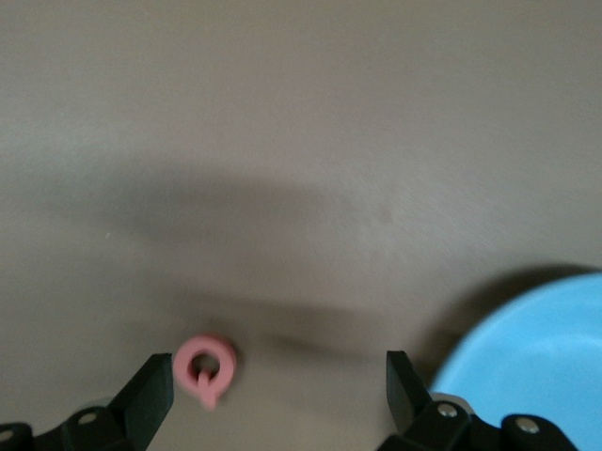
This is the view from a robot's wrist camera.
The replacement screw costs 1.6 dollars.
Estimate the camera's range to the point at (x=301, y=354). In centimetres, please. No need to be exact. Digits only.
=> 20
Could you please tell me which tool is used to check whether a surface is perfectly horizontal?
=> A spirit level
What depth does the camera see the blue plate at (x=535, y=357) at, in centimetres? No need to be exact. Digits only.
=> 19
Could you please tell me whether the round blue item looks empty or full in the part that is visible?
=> It looks empty.
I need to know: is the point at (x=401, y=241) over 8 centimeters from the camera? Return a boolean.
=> True
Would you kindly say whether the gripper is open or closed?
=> It is open.
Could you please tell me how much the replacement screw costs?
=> 1.6 dollars
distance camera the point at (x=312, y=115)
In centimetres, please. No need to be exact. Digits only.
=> 20
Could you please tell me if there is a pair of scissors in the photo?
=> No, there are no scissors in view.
